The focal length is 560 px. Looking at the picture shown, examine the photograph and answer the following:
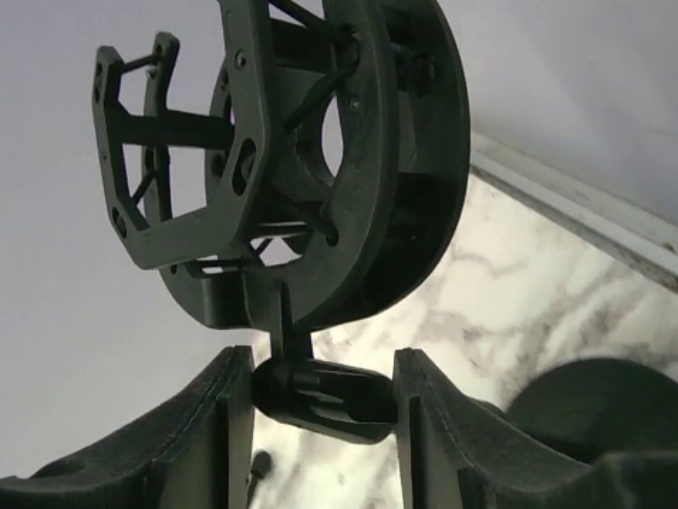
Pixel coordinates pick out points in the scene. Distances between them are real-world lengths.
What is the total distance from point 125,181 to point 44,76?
0.26 metres

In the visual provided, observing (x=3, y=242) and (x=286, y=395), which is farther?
(x=3, y=242)

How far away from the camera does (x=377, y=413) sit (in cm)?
13.2

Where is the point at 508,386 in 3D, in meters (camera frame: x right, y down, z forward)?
(0.098, 0.076, 0.317)

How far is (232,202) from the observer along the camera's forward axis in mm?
115

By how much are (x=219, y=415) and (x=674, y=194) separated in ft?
0.87

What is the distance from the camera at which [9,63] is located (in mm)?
344

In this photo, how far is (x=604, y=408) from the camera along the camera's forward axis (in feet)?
0.85

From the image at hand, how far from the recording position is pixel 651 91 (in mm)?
206

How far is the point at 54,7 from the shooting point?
34.2 cm

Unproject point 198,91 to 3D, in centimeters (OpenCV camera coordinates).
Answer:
(-9.8, -11.3, 40.0)

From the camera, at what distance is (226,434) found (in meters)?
0.11

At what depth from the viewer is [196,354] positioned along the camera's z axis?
50.0 cm

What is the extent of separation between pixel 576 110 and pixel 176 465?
258 mm

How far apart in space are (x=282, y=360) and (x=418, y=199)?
51 millimetres

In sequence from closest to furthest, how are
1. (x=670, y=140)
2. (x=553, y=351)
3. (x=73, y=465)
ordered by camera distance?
(x=73, y=465)
(x=670, y=140)
(x=553, y=351)

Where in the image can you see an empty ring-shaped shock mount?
[306, 132]

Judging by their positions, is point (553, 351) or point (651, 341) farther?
point (553, 351)
